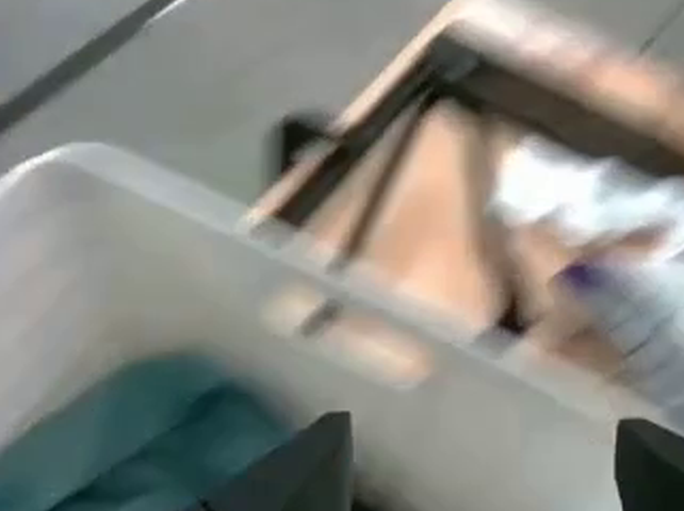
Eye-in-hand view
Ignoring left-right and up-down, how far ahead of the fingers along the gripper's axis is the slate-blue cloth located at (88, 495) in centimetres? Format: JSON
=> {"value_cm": 21.4}
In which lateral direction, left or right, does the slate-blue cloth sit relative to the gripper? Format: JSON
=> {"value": "left"}
